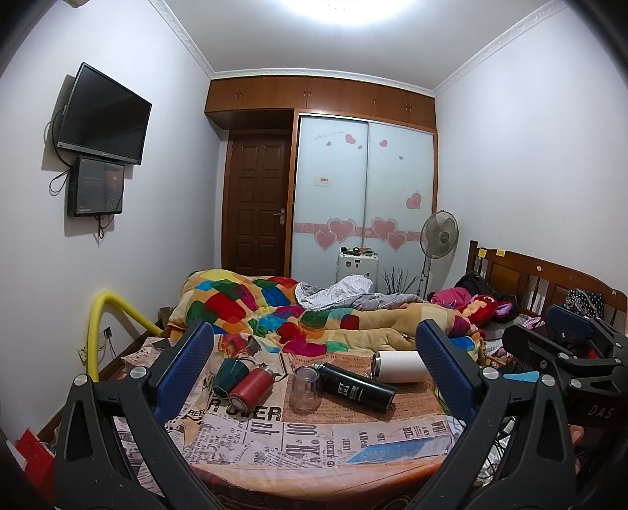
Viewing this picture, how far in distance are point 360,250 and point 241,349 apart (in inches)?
67.14

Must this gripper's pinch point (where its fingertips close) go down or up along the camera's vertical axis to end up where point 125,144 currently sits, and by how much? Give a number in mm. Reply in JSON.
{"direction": "up", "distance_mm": 678}

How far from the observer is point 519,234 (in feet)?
3.762

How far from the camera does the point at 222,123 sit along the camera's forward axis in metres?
2.546

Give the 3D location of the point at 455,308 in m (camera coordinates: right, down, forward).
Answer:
(0.911, 0.357, 1.341)

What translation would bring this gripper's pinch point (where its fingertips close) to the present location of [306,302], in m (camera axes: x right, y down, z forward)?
(-0.040, 0.229, 1.137)

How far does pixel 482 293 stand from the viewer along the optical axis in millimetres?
1234

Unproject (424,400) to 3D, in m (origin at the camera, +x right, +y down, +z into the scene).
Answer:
(0.268, 0.360, 0.463)

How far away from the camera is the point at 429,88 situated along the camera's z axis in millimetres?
2068

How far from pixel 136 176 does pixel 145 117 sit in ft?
1.353

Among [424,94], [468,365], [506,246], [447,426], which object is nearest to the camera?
[468,365]

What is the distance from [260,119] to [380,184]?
5.163ft

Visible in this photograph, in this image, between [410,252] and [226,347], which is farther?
[410,252]

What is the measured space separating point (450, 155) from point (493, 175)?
76.3 cm

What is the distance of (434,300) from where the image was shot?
155.9 centimetres

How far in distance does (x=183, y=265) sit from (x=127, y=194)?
107.9 cm

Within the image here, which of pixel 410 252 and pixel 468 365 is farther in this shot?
pixel 410 252

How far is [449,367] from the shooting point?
78 mm

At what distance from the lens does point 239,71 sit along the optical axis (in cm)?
203.8

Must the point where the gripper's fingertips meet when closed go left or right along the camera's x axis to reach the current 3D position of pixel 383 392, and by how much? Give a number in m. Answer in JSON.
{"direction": "right", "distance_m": 0.148}

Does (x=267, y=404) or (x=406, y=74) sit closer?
(x=267, y=404)

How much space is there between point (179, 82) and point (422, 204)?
2714 millimetres

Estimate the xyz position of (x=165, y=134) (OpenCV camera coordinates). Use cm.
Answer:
(-121.1, -96.7, 152.1)

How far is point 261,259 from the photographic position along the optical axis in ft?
10.147

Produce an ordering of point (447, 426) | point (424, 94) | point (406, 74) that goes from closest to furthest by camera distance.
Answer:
point (447, 426), point (406, 74), point (424, 94)

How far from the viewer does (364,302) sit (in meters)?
1.104

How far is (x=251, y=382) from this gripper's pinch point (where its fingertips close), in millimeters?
441
